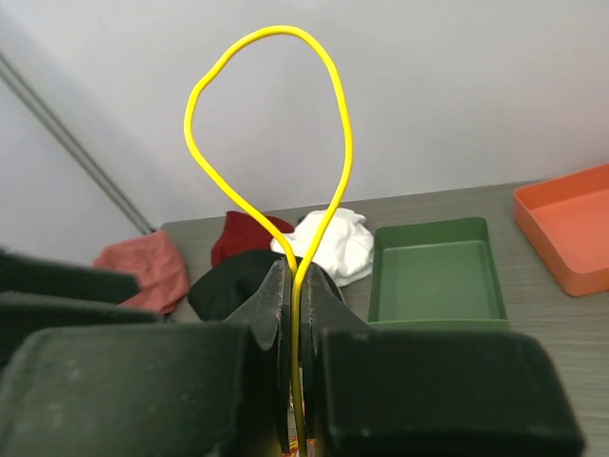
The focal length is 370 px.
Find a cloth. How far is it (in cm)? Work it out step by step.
Pixel: (150, 257)
Endpoints: (125, 241), (169, 312)
Size in pixels = sqrt((169 - 125)^2 + (312 - 241)^2) = 84 px
Real size ≈ 17.7 cm
Distance = focal length * real size / size in pixels = 370 * 17.7 / 84 = 78.0 cm
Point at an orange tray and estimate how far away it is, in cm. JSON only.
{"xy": [561, 211], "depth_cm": 61.3}
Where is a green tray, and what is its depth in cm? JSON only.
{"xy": [434, 273], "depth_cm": 61.7}
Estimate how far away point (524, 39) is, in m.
0.521
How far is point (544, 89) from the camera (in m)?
0.564
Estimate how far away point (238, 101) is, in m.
0.695
